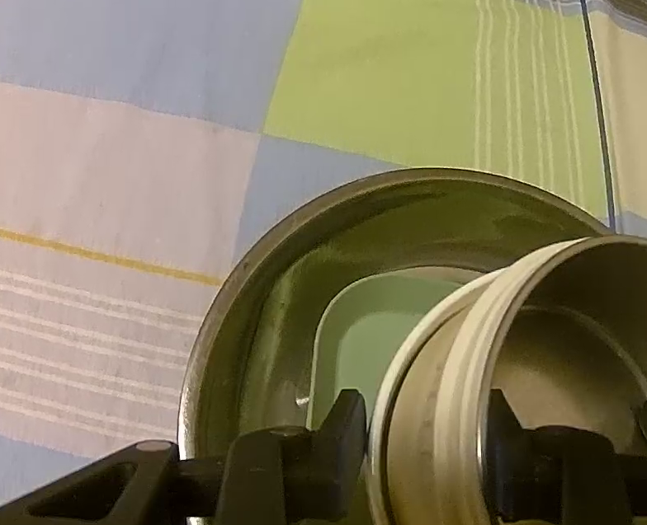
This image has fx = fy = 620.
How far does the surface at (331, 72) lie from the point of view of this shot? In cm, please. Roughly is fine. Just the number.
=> 29
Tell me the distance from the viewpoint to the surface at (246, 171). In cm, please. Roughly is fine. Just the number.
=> 26
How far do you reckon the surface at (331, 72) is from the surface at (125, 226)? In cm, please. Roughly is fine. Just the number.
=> 12
